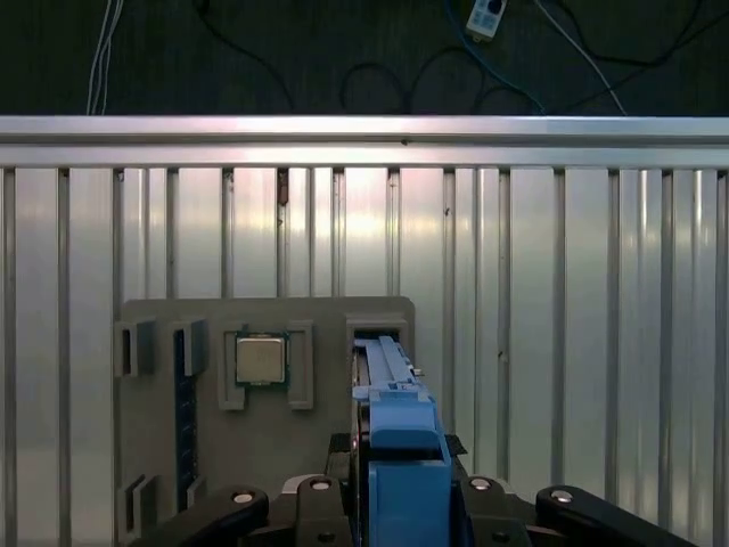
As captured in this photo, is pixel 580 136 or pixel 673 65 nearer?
pixel 580 136

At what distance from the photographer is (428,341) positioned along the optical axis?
12.82 inches

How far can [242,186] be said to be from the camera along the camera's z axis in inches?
12.81

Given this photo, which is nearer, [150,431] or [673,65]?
[150,431]

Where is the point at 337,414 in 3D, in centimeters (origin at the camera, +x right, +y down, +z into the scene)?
(-1.8, 9.4, 31.6)

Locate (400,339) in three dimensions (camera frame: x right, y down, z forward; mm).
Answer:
(25, 39, 302)

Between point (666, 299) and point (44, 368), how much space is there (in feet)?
1.50

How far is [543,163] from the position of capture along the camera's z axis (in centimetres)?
32.5

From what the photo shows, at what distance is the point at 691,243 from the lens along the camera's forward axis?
326mm

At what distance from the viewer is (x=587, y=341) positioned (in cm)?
32.6

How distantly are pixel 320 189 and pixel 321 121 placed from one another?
4.9 centimetres

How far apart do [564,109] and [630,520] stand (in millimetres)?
1264

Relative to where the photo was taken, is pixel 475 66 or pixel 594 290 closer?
pixel 594 290

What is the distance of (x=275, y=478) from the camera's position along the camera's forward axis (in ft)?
1.04

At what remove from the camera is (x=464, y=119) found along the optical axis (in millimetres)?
324

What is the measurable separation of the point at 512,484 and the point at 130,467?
275 mm

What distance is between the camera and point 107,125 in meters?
0.32

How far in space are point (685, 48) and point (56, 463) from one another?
5.092 feet

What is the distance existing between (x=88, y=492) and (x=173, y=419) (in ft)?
0.35

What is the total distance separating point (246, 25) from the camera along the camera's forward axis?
1.16 meters

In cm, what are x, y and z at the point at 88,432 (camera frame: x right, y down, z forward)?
(-20.0, 11.1, 32.6)
